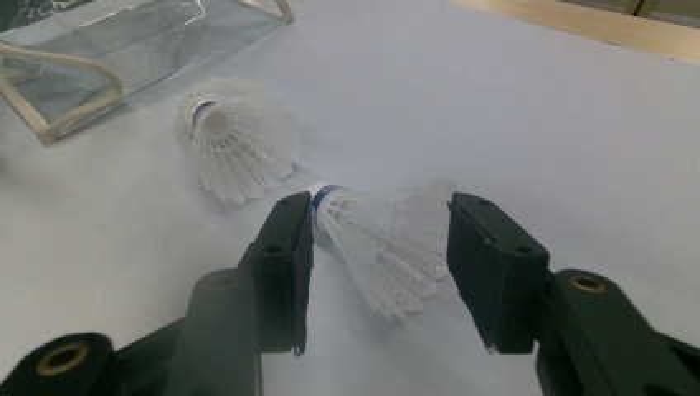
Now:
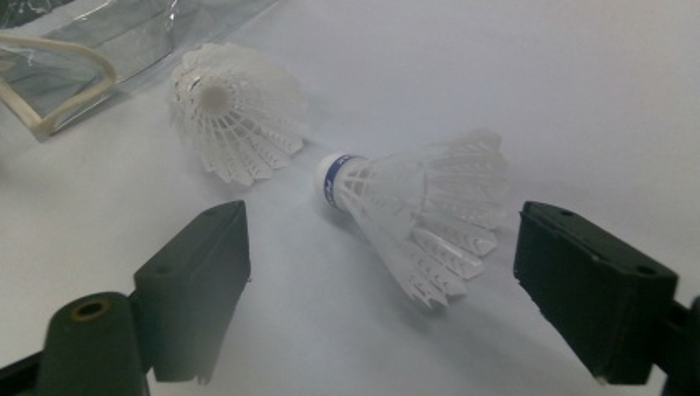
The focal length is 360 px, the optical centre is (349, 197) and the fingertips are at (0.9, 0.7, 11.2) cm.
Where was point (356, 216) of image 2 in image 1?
[335, 239]
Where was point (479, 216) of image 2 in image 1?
[438, 246]
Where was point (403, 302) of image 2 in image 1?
[370, 317]
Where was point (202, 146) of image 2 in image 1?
[203, 165]
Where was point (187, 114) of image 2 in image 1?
[191, 135]
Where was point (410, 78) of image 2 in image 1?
[389, 115]
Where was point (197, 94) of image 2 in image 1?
[202, 118]
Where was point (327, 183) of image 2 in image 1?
[311, 209]
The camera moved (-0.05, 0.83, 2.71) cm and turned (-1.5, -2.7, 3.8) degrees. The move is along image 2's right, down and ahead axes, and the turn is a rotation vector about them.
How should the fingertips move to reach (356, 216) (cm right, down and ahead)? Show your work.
In image 1: (335, 239)
Lens distortion: small
With the camera's turn undone = (335, 239) rotated by (1.5, 2.7, -3.8) degrees = (354, 230)
Disparity in y = 230 - 216 = 14 px
Pixels from centre = 230 - 197 = 33 px
Depth = (focal length * move down - pixels from centre * move ahead) / disparity = (360 * 0.83 - 33 * 2.71) / 14 = (298.8 - 89.43) / 14 = 209.37 / 14 = 15.0 cm
Right of the camera = (x - centre x) * depth / focal length = (356 - 349) * 15.0 / 360 = 0.3 cm
Down from the camera = (y - centre y) * depth / focal length = (216 - 197) * 15.0 / 360 = 0.8 cm
From the fingertips = (right, down, depth) - fingertips = (0.3, 0.8, 15.0) - (0.9, 0.7, 11.2) = (-0.6, 0.1, 3.8) cm
Would the fingertips close on that exact spot? no
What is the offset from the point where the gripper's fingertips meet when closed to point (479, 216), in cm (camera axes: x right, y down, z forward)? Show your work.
In image 1: (438, 246)
Lens distortion: small
With the camera's turn undone = (438, 246) rotated by (1.5, 2.7, -3.8) degrees = (459, 230)
Disparity in x = 459 - 479 = -20 px
Pixels from centre = 459 - 349 = 110 px
Depth = (focal length * move right - pixels from centre * move ahead) / disparity = (360 * (-0.05) - 110 * 2.71) / (-20) = (-18 - 298.1) / (-20) = -316.1 / (-20) = 15.8 cm
Right of the camera = (x - centre x) * depth / focal length = (479 - 349) * 15.8 / 360 = 5.7 cm
Down from the camera = (y - centre y) * depth / focal length = (216 - 197) * 15.8 / 360 = 0.8 cm
From the fingertips = (right, down, depth) - fingertips = (5.7, 0.8, 15.8) - (0.9, 0.7, 11.2) = (4.8, 0.1, 4.6) cm
Would the fingertips close on that exact spot? no
